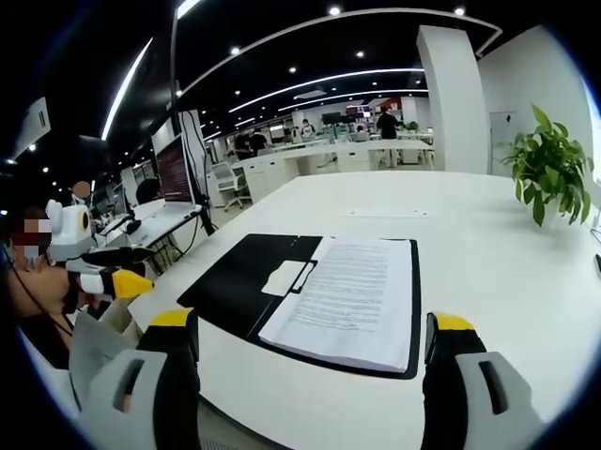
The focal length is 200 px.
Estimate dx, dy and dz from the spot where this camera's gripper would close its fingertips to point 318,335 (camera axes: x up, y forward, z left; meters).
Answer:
(-0.086, 0.125, -0.011)

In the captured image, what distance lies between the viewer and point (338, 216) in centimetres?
61.2

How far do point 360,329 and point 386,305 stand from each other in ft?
0.195

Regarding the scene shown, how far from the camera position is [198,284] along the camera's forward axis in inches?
16.68

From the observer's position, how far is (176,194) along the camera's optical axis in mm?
602

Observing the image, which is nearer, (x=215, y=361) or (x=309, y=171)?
(x=215, y=361)

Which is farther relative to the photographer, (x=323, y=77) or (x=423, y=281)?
(x=323, y=77)

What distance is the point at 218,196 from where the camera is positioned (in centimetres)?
332.3

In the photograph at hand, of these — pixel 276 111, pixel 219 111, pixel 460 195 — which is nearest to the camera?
pixel 460 195

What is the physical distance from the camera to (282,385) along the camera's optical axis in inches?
7.71

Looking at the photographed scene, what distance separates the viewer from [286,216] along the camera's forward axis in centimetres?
69.5

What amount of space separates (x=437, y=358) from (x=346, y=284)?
0.283m

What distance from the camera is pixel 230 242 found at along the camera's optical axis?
0.599 m

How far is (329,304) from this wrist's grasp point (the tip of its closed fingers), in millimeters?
186

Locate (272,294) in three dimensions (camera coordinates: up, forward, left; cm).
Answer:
(-12.3, 35.9, 6.7)

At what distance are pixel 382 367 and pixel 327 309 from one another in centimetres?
12.8

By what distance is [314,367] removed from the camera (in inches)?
8.53

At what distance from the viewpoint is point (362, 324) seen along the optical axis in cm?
25.1

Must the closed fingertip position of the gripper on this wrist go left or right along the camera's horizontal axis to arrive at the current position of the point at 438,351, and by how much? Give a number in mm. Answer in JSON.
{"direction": "right", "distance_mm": 47}

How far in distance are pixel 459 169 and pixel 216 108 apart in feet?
19.731

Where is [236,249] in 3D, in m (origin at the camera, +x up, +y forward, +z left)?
(-0.058, 0.547, 0.208)

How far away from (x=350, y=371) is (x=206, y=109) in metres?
6.164

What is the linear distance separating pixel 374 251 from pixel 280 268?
206 millimetres

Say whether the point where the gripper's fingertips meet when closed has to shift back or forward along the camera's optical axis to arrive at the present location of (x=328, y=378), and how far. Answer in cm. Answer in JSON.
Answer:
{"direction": "forward", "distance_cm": 7.2}

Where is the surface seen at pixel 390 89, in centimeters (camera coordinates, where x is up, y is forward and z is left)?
(454.5, 481.8, -264.9)

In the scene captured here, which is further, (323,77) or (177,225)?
(323,77)

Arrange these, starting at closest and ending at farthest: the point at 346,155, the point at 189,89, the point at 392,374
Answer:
the point at 392,374, the point at 346,155, the point at 189,89
